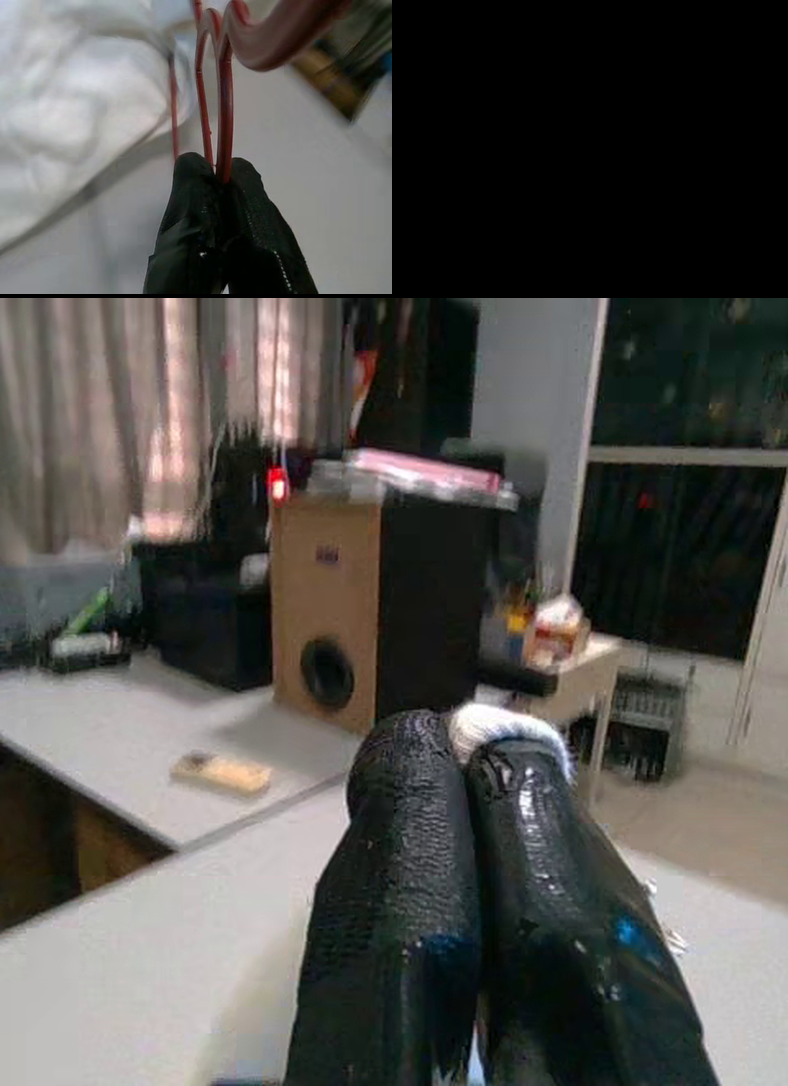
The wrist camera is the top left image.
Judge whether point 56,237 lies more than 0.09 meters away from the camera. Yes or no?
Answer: yes
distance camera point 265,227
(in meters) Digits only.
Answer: 0.061
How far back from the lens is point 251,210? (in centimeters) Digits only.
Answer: 6.4
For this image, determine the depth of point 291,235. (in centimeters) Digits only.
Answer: 6.3
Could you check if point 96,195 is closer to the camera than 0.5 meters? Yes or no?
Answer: yes
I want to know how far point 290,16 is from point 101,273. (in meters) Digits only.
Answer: 0.194
